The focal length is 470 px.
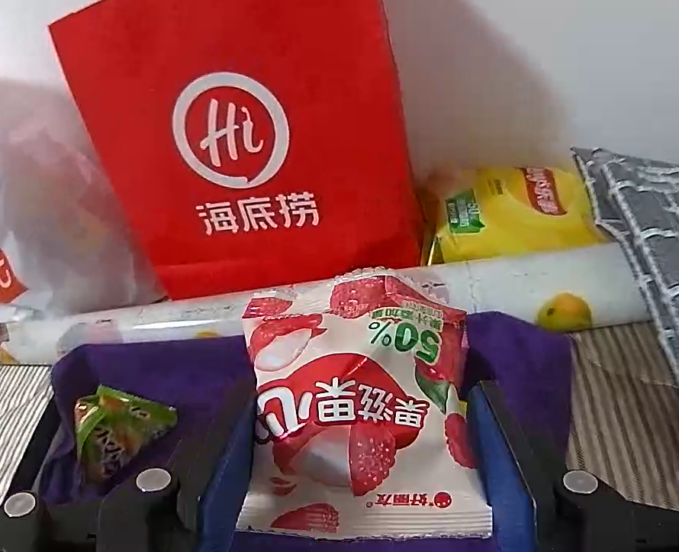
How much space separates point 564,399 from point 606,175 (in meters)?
0.154

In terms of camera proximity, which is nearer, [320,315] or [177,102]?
[320,315]

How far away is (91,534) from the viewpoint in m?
0.065

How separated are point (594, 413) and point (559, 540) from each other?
0.225 m

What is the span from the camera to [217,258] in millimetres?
366

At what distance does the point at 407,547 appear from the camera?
210 mm

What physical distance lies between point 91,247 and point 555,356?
0.374m

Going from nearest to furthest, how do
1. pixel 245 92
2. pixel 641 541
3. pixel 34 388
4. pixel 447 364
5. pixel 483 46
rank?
1. pixel 641 541
2. pixel 447 364
3. pixel 245 92
4. pixel 483 46
5. pixel 34 388

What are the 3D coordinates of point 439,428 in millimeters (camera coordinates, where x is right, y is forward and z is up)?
(22, 99, -34)

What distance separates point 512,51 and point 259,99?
21.5cm

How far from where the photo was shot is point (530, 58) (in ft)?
1.111

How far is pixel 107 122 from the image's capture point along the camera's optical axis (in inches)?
11.72

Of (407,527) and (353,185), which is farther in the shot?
(353,185)

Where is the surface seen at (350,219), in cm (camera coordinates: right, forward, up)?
(0.8, 32.4, 3.9)

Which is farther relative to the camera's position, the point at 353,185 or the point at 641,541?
the point at 353,185

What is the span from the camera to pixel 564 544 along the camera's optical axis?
0.061m

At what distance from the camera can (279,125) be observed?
0.941 ft

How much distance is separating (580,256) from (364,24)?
207 mm

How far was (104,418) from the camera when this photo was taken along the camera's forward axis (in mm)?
262

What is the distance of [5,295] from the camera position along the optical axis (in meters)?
0.366

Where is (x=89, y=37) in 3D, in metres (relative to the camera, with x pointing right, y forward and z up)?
(-0.171, 0.255, 0.158)

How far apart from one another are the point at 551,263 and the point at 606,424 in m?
0.114

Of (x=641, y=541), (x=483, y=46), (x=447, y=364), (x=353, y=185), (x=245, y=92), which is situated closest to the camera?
(x=641, y=541)
